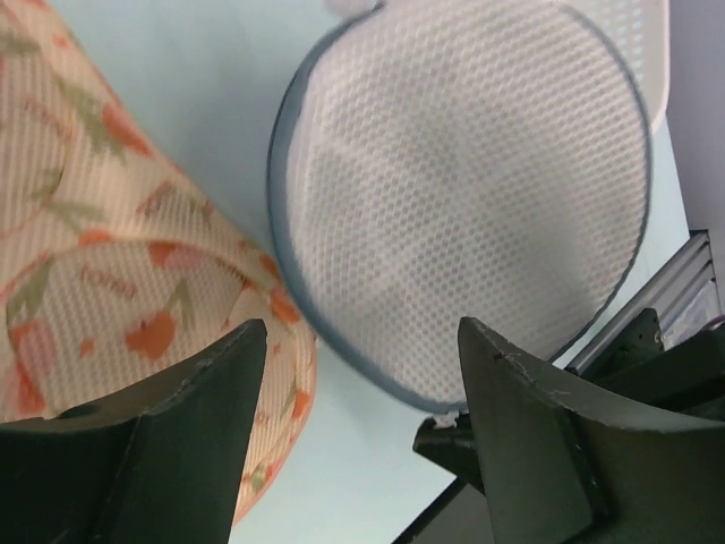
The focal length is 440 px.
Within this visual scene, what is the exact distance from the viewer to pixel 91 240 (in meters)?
0.18

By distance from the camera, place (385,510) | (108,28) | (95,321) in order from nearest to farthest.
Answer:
(95,321) < (108,28) < (385,510)

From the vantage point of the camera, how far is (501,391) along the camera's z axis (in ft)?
0.35

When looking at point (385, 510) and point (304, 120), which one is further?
point (385, 510)

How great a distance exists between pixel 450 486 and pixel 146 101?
1.104 feet

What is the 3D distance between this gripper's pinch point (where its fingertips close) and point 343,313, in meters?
0.02

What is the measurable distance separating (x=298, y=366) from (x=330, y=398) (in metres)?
0.05

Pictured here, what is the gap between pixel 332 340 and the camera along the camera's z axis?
0.16 metres

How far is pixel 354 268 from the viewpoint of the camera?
162mm

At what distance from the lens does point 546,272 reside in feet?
0.62

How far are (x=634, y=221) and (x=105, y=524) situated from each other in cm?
21.3

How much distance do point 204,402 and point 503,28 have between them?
155 mm

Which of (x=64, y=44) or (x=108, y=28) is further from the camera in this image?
(x=108, y=28)

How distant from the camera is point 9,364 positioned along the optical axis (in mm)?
151

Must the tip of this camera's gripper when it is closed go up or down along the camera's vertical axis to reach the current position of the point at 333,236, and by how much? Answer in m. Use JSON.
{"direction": "up", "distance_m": 0.032}

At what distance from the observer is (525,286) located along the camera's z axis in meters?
0.19

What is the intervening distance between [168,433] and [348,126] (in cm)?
11.1

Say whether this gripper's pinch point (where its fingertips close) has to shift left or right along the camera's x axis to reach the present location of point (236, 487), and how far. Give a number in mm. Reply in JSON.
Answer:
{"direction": "left", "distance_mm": 33}

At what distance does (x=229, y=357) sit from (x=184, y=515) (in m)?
0.04

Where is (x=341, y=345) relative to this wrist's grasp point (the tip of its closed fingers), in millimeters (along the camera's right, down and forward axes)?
(-7, 8, 16)

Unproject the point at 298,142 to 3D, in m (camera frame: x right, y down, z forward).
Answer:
(-0.022, -0.043, 0.143)

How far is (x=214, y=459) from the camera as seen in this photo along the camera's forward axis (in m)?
0.10

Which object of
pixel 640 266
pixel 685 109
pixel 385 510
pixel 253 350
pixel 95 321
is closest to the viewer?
pixel 253 350

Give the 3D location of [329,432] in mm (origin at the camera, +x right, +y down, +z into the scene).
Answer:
(-24, 101, 285)

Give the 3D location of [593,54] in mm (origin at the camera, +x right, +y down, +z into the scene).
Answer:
(86, -84, 167)

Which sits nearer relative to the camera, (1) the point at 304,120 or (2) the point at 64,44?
(1) the point at 304,120

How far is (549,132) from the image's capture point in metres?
0.17
